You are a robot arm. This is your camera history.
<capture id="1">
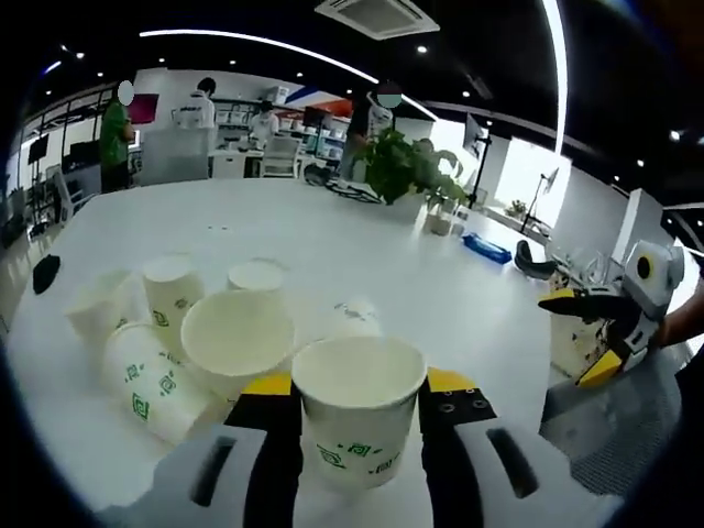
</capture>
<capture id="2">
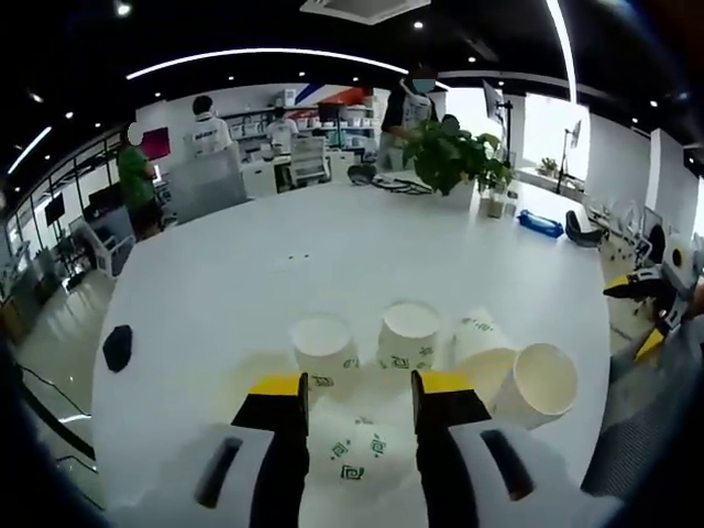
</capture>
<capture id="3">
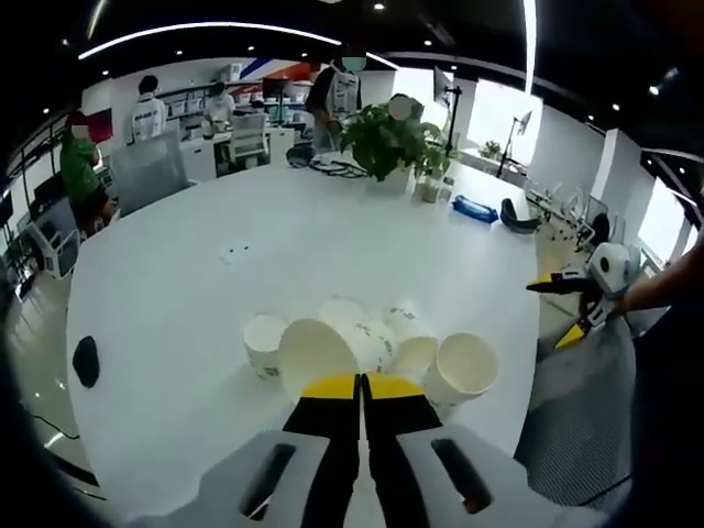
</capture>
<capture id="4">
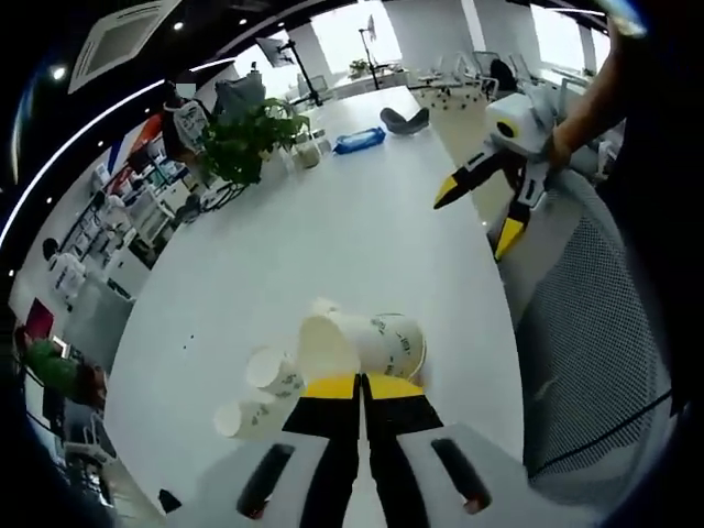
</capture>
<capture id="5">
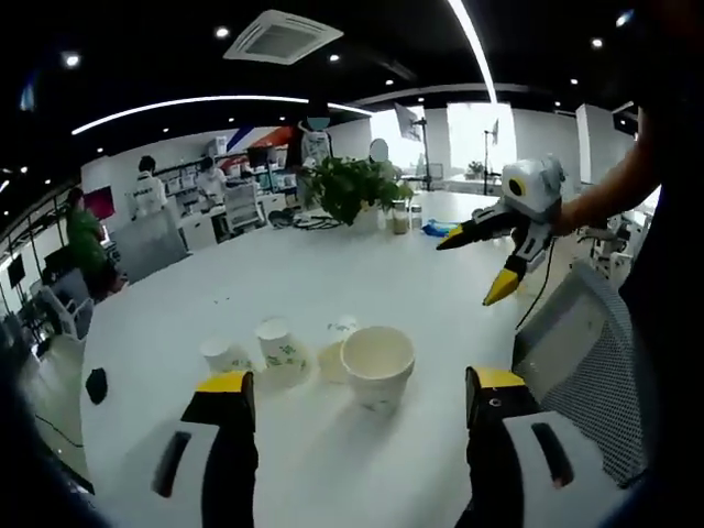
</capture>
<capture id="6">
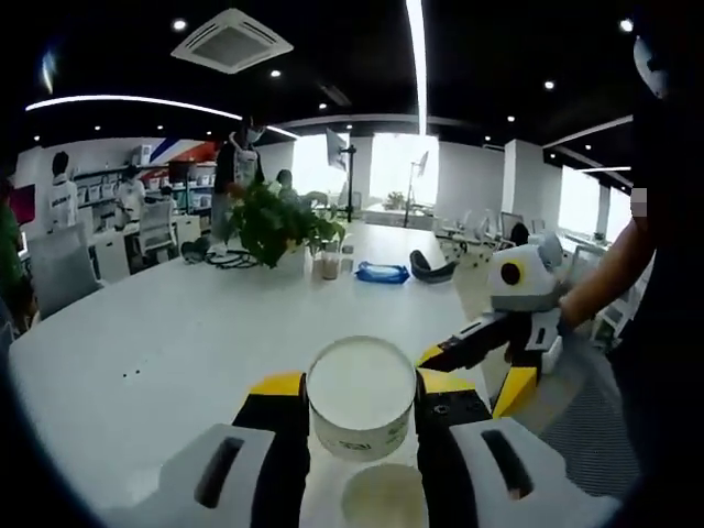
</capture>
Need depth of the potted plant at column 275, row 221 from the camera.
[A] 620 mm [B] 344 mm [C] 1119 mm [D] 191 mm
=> [A]
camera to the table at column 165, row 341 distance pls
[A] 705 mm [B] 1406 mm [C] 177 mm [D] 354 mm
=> [D]
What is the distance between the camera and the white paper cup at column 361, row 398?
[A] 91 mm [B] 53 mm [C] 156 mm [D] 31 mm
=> [A]
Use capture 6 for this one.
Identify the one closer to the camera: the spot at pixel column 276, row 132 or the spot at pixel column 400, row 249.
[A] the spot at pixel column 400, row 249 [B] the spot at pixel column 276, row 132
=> [A]
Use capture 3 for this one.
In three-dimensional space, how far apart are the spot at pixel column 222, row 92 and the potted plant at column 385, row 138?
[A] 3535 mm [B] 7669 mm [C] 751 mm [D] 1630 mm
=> [A]
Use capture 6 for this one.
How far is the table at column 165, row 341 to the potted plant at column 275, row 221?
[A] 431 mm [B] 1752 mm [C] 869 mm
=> [A]
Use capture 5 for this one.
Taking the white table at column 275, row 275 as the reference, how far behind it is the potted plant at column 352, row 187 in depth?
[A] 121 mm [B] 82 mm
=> [A]
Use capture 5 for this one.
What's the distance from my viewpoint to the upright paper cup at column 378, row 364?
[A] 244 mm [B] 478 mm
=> [A]
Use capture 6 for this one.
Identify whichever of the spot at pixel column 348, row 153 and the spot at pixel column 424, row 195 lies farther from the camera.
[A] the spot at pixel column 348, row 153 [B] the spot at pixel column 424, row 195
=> [B]
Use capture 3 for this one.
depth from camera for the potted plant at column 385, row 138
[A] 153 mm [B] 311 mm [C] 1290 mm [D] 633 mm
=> [D]
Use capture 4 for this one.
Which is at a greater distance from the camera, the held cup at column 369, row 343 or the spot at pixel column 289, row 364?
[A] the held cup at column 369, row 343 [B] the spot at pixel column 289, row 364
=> [B]
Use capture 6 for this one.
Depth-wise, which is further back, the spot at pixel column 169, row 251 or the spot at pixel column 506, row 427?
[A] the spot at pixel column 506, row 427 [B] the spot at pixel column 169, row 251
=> [B]
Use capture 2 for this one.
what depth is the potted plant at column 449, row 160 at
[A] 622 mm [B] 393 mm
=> [A]
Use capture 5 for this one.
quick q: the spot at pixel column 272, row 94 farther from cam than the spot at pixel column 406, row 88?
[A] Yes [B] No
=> [B]
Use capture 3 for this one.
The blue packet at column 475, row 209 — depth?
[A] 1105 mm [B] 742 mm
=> [B]
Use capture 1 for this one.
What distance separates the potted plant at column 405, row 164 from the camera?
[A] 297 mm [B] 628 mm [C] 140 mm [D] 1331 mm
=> [B]
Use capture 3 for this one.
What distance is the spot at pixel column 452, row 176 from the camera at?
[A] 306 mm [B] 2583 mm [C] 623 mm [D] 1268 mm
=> [D]
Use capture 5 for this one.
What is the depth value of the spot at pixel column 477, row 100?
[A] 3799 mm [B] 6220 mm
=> [A]
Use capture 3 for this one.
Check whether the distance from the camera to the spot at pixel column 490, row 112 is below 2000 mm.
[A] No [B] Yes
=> [A]
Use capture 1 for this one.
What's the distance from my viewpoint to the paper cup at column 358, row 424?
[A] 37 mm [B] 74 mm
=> [B]
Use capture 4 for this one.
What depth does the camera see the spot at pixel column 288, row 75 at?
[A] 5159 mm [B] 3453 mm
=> [B]
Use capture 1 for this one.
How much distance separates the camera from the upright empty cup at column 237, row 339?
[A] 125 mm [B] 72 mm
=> [A]
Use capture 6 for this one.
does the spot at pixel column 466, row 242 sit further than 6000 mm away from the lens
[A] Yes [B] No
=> [B]
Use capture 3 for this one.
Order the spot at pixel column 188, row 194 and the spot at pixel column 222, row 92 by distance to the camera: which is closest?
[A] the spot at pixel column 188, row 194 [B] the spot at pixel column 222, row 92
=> [A]
